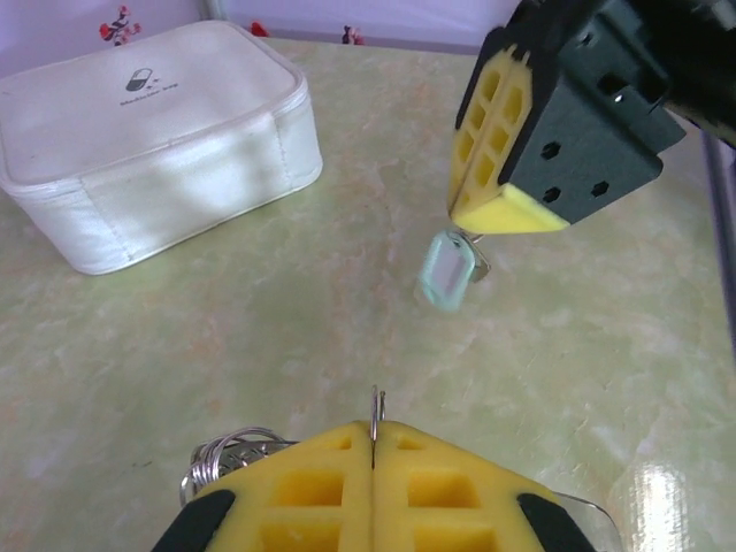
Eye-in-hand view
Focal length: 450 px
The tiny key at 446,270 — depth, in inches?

7.5 inches

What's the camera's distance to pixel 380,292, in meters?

0.351 meters

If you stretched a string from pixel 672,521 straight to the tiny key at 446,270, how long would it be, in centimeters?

18.7 centimeters

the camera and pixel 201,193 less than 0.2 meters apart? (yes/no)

no

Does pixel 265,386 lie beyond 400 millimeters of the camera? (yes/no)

no

